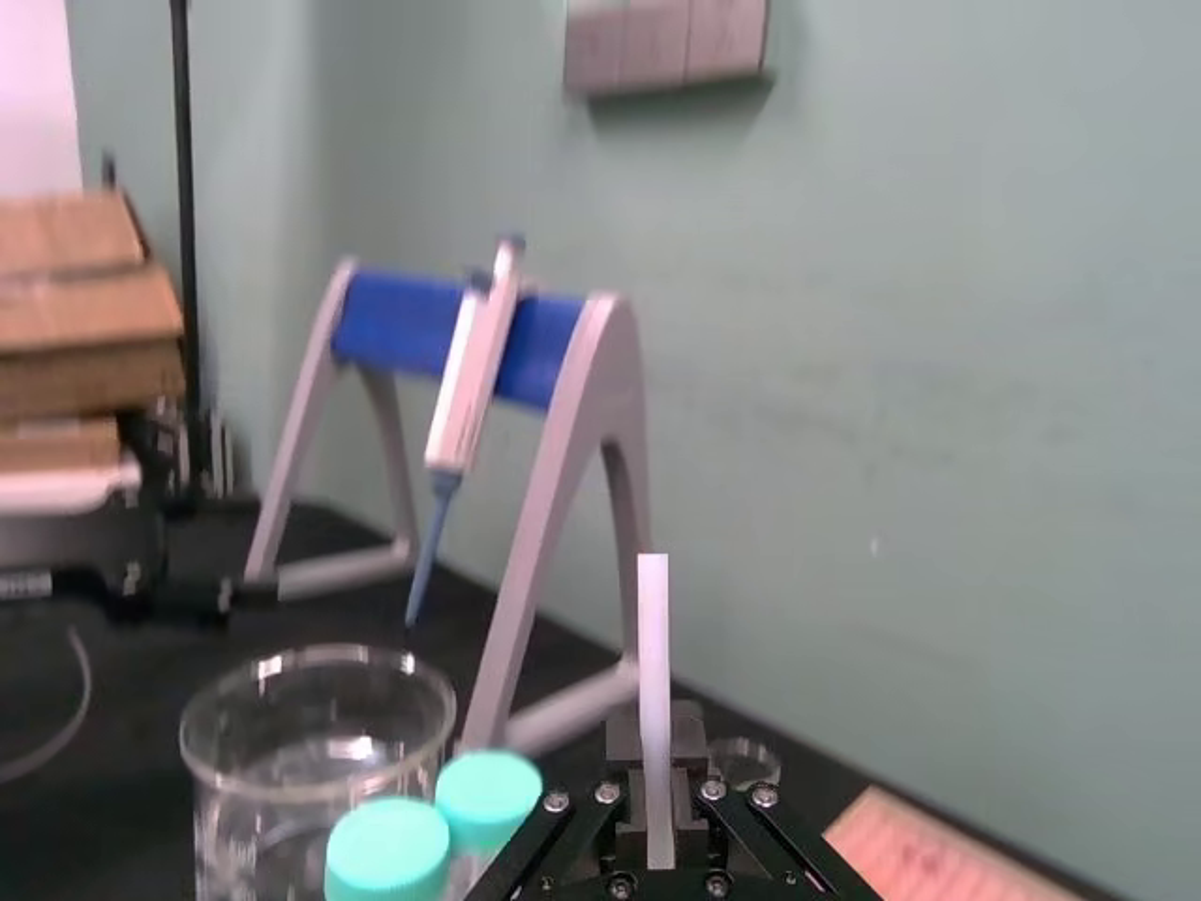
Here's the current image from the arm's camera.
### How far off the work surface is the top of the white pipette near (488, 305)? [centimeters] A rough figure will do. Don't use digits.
Twenty-seven centimetres

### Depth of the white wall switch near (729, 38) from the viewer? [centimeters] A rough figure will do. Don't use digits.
Seventy centimetres

